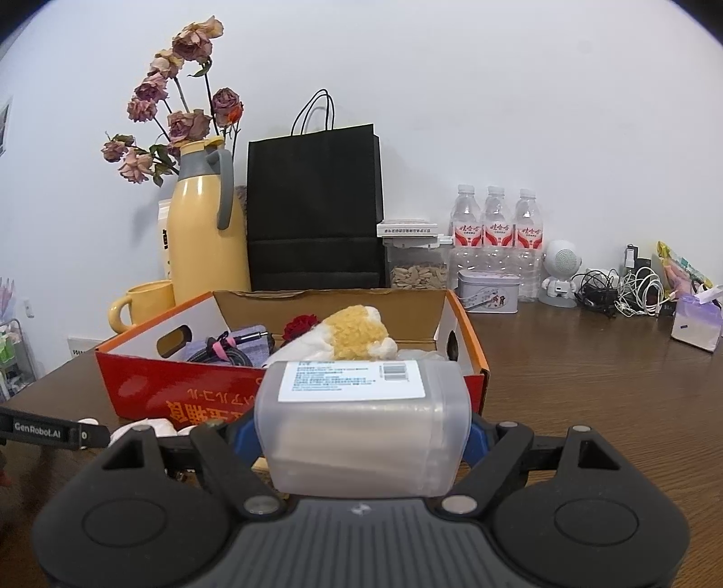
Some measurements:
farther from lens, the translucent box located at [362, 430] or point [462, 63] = point [462, 63]
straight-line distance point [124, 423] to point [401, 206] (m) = 0.599
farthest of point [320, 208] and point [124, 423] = point [320, 208]
